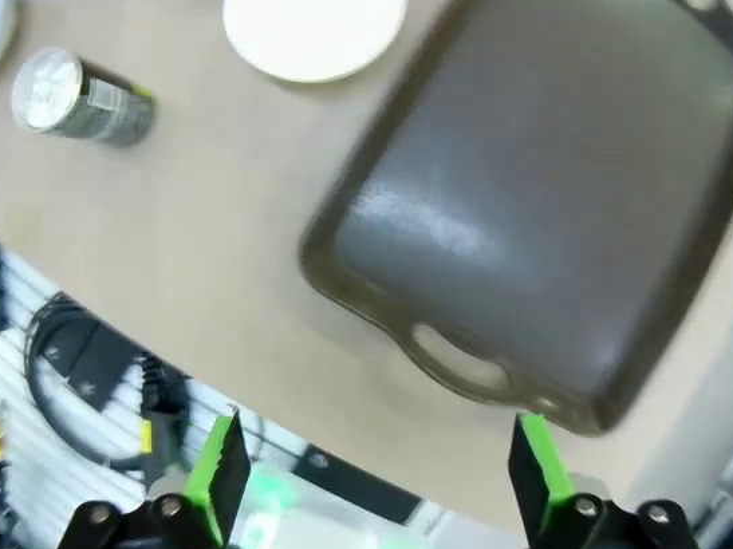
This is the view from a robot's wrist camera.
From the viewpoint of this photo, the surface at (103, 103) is 10 in away.
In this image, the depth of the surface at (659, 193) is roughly 13 in.
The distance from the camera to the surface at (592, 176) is 13 in.
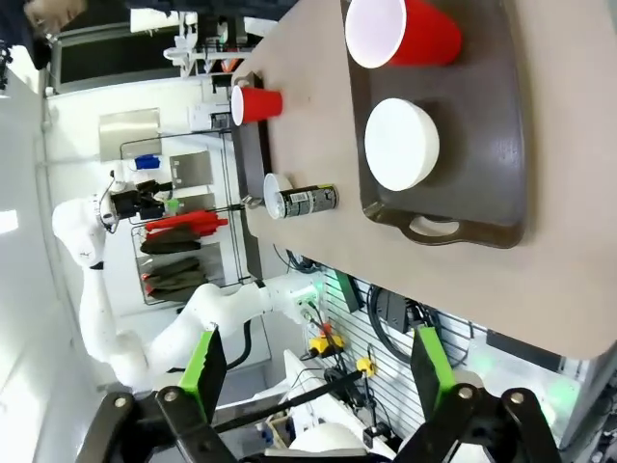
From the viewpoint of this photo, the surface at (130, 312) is 169 in away.
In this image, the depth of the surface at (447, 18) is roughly 13 in.
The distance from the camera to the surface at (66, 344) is 139 in.
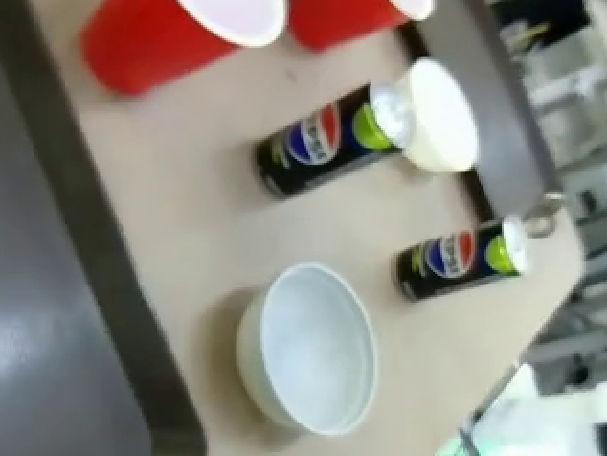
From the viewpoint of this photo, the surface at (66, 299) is 14 in away.
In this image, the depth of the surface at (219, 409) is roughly 17 in.
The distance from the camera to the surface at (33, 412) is 13 in.
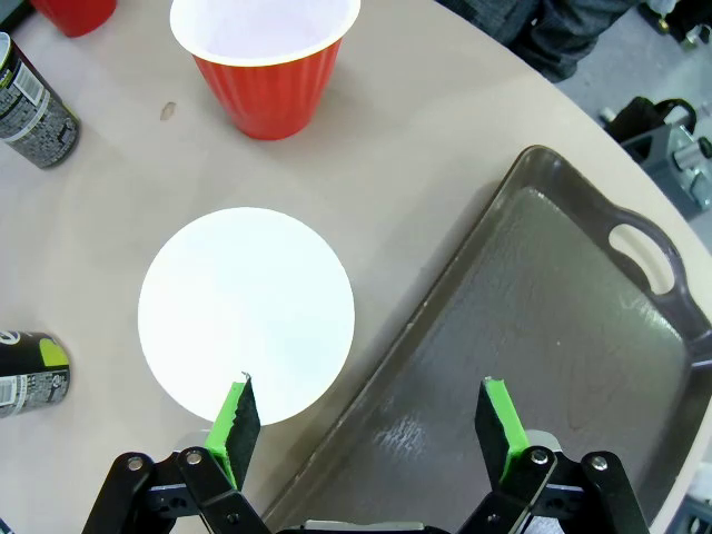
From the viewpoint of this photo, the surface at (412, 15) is 12 in away.
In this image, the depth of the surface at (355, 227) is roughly 10 in.
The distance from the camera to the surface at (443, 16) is 12 in.
